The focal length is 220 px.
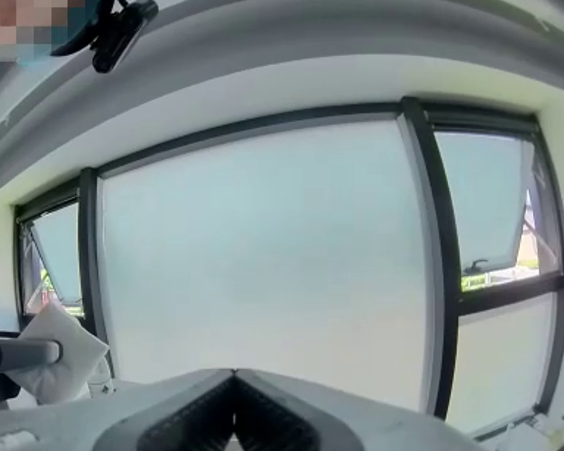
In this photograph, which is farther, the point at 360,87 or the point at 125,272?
the point at 125,272

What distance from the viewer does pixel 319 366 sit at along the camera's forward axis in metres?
0.851

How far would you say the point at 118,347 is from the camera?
0.880 m

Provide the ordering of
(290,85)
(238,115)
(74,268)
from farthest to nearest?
(74,268) > (238,115) > (290,85)

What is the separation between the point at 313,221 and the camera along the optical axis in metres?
0.950

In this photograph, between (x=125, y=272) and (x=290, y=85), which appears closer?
(x=290, y=85)

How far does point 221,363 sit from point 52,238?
1477 millimetres

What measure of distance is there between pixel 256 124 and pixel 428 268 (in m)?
0.955

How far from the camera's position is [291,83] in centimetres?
78.0

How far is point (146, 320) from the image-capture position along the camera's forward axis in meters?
0.901

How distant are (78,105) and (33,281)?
4.554 feet

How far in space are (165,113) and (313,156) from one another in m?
0.647

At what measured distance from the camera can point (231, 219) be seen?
963 millimetres

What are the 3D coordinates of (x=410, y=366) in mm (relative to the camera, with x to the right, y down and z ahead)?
(599, 595, 834)

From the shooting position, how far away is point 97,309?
84.9 centimetres

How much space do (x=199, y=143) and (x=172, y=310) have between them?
0.806 meters

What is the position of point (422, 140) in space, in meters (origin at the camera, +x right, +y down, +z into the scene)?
(0.599, -0.367, 0.890)

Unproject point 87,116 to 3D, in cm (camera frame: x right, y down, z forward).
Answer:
(-80.5, -51.1, 70.3)

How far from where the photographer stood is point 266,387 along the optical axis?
0.256ft

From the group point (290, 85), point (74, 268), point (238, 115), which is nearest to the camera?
point (290, 85)

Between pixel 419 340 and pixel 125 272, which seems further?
pixel 125 272

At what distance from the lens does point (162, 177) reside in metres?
1.013

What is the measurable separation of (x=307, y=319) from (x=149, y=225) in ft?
2.862
